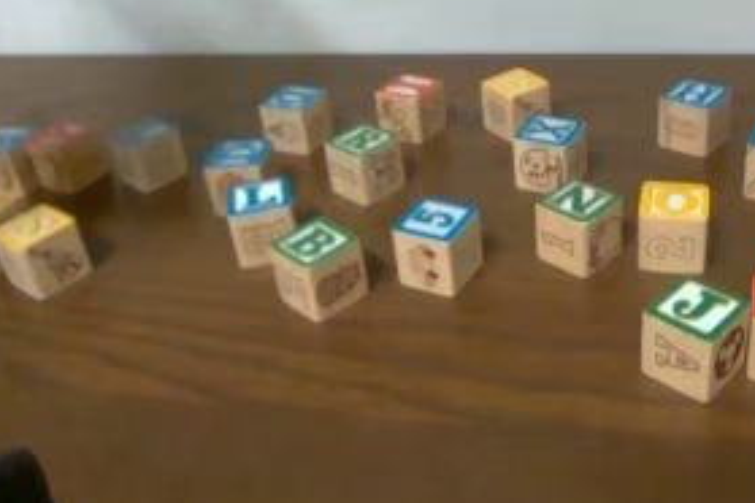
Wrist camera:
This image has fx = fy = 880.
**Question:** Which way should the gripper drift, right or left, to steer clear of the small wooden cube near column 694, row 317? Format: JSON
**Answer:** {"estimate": "left"}

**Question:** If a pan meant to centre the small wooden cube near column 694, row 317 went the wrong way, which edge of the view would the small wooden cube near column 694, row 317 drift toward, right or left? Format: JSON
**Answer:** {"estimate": "right"}

